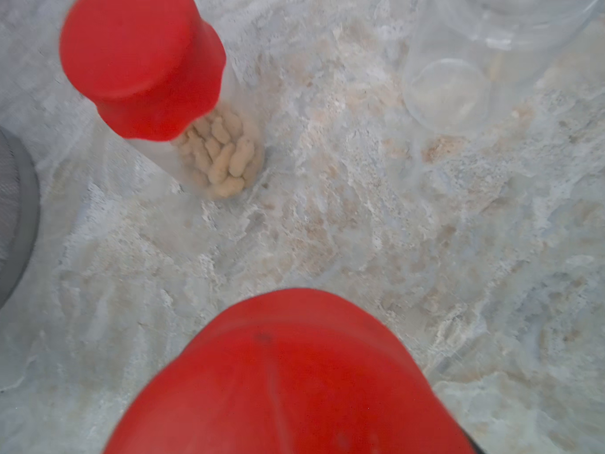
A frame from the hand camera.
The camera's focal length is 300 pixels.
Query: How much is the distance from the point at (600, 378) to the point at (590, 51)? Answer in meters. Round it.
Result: 0.23 meters
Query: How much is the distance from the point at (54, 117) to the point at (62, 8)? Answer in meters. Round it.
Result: 0.13 meters
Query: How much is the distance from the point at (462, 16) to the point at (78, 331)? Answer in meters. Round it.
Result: 0.33 meters
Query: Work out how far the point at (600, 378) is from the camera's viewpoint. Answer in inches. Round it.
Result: 8 inches
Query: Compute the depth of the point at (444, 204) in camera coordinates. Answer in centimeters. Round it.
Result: 23 centimeters
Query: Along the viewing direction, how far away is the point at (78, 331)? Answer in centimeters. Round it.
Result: 24 centimeters
